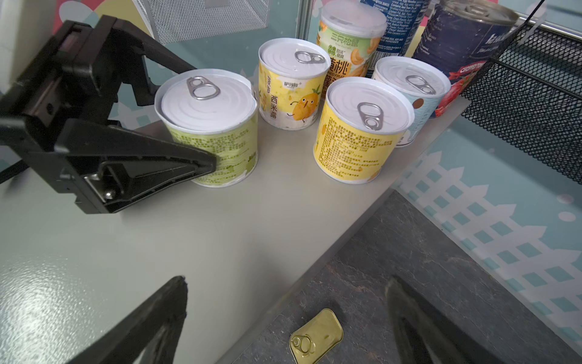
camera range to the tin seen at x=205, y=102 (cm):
15.5
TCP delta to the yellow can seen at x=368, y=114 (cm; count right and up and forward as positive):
(7.0, 5.3, 10.8)
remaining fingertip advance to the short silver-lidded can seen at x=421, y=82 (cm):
16.1
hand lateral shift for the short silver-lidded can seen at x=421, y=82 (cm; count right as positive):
14.1
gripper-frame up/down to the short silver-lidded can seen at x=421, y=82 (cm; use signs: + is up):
7.2
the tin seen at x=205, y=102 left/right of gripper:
left
